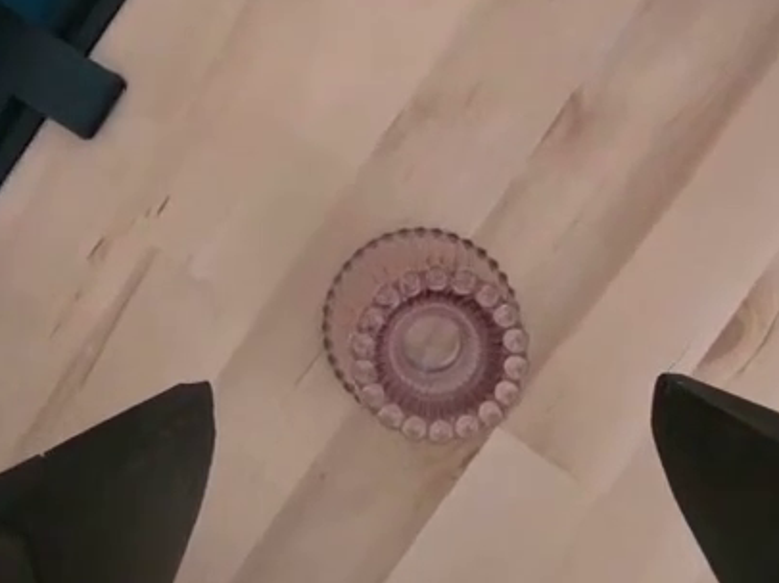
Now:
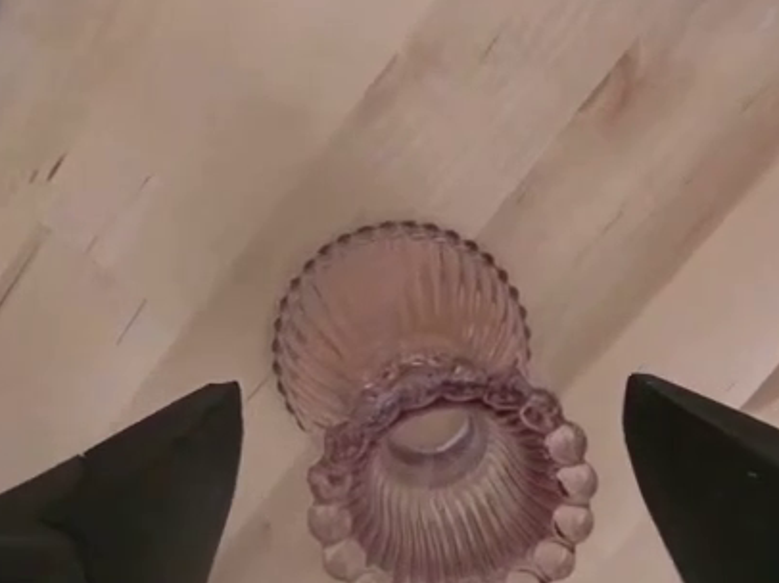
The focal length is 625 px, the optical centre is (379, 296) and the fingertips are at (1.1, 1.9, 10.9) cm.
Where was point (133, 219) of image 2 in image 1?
[217, 239]
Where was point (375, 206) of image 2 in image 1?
[393, 217]
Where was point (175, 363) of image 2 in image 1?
[250, 344]
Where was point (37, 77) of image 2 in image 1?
[150, 144]
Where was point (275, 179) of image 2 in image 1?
[319, 203]
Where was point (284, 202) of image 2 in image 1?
[327, 219]
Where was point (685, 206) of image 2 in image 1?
[633, 204]
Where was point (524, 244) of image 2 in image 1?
[509, 240]
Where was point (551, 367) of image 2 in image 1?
[538, 334]
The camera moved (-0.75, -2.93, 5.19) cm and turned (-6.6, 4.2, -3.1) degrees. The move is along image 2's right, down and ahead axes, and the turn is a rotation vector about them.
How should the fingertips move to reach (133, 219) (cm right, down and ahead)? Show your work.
Same point in image 1: (217, 239)
Lens distortion: small
Corrected for the turn = (217, 239) rotated by (6.6, -4.2, 3.1) degrees = (169, 153)
Parallax in y = 153 − 219 = -66 px
Pixels from centre = 153 − 296 = -143 px
Depth = (focal length × move down − pixels from centre × move ahead) / parallax = (625 × (-2.93) − (-143) × 5.19) / (-66) = (-1831.25 − (-742.17)) / (-66) = -1089.08 / (-66) = 16.5 cm
Right of the camera = (x − centre x) × depth / focal length = (133 − 379) × 16.5 / 625 = -6.5 cm
Down from the camera = (y − centre y) × depth / focal length = (219 − 296) × 16.5 / 625 = -2.0 cm
Offset = (right, down, depth) − fingertips = (-6.5, -2.0, 16.5) − (1.1, 1.9, 10.9) = (-7.6, -3.9, 5.6) cm
Is that point where the fingertips would close? no
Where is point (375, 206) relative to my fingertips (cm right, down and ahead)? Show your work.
Same point in image 1: (393, 217)
Lens distortion: small
Corrected for the turn = (393, 217) rotated by (6.6, -4.2, 3.1) degrees = (353, 142)
Parallax in y = 142 − 206 = -64 px
Pixels from centre = 142 − 296 = -154 px
Depth = (focal length × move down − pixels from centre × move ahead) / parallax = (625 × (-2.93) − (-154) × 5.19) / (-64) = (-1831.25 − (-799.26)) / (-64) = -1031.99 / (-64) = 16.1 cm
Right of the camera = (x − centre x) × depth / focal length = (375 − 379) × 16.1 / 625 = -0.1 cm
Down from the camera = (y − centre y) × depth / focal length = (206 − 296) × 16.1 / 625 = -2.3 cm
Offset = (right, down, depth) − fingertips = (-0.1, -2.3, 16.1) − (1.1, 1.9, 10.9) = (-1.2, -4.2, 5.2) cm
Is that point where the fingertips would close? no
